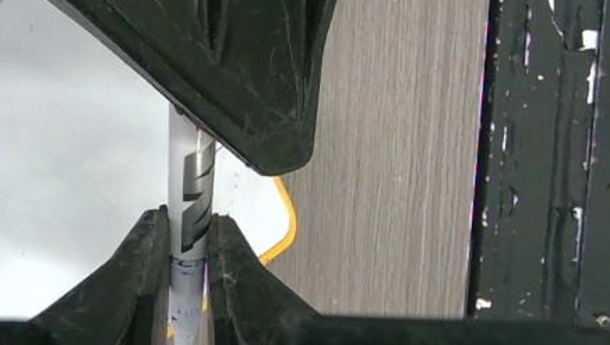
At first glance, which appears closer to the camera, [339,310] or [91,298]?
[91,298]

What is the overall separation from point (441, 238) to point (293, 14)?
32.1cm

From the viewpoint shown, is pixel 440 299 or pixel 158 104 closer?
pixel 158 104

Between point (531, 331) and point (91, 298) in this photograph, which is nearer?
point (531, 331)

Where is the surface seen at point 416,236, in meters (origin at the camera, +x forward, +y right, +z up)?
(0.414, 0.070, -0.042)

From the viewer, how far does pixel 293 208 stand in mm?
387

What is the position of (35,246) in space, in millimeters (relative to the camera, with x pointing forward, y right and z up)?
(252, -119, -33)

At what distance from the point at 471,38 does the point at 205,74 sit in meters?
0.329

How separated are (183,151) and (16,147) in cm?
17.0

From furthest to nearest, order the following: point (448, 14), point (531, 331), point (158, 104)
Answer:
1. point (448, 14)
2. point (158, 104)
3. point (531, 331)

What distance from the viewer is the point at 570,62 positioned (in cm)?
40.7

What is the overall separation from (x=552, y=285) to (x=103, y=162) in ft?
0.966

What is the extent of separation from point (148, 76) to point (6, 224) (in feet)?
0.593

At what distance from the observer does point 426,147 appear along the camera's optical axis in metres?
0.409

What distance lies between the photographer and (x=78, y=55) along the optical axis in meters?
0.297

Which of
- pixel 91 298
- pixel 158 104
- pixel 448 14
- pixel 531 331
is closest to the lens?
pixel 531 331

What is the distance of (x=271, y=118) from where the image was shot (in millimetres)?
121

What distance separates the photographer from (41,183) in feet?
0.857

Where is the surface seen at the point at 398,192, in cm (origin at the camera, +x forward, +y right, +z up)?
(41.1, 5.9, -1.2)

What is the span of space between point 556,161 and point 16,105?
326 mm

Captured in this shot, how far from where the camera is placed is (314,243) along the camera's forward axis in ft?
1.351

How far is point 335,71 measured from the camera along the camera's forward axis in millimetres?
402

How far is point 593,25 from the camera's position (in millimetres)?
406
